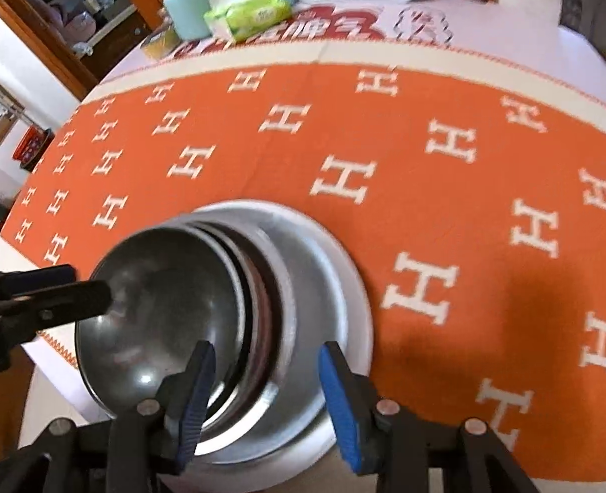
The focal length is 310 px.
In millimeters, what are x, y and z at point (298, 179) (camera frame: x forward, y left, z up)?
(268, 4, 59)

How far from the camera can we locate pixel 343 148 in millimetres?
274

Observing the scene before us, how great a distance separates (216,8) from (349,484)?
0.660 m

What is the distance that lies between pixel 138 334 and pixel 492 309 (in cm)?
22.6

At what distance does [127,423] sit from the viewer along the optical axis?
59 mm

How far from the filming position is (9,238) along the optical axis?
39.1 cm

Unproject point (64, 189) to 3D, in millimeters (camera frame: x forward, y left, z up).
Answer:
(384, 387, 103)

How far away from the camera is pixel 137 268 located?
0.504ft

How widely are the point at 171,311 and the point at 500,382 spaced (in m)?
0.210

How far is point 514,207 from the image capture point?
0.690ft

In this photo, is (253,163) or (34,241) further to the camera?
(34,241)

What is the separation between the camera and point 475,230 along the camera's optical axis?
0.691 ft

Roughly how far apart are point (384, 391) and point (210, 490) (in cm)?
13.7

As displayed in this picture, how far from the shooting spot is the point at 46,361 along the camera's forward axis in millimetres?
245

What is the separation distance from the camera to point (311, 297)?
6.88 inches

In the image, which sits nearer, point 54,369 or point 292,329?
point 292,329

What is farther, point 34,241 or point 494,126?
point 34,241

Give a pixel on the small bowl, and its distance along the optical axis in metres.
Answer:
(161, 319), 0.141 metres
